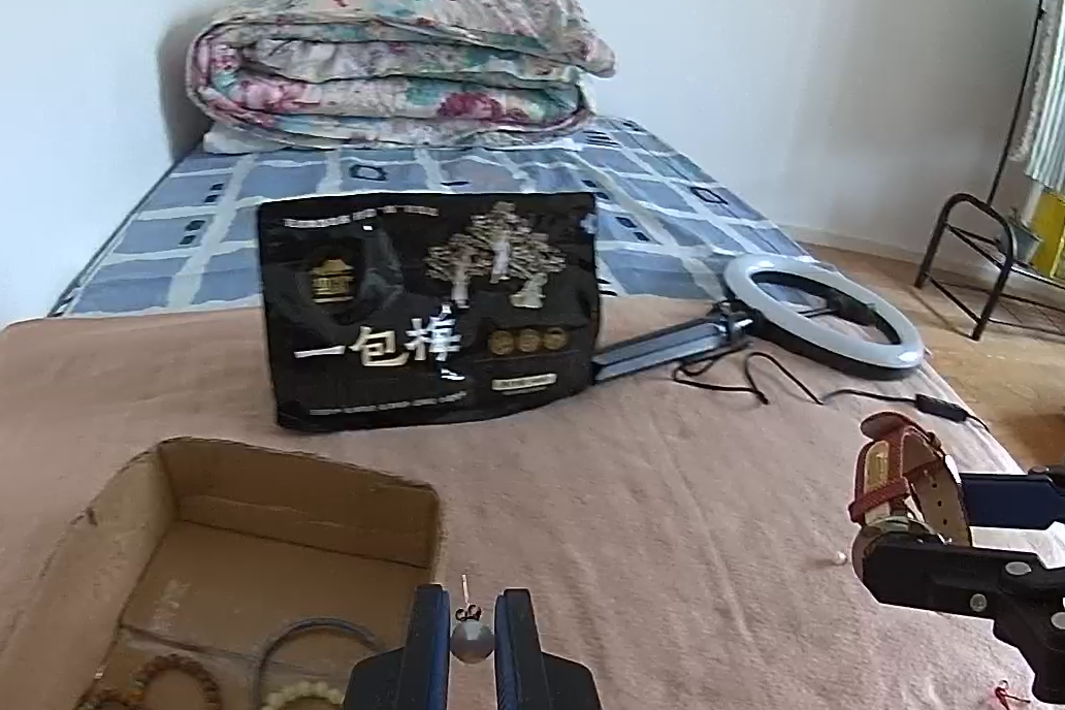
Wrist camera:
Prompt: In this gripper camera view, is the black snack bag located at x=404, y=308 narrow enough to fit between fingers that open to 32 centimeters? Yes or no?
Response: Yes.

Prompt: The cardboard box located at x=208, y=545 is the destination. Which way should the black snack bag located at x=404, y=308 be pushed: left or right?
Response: Left.

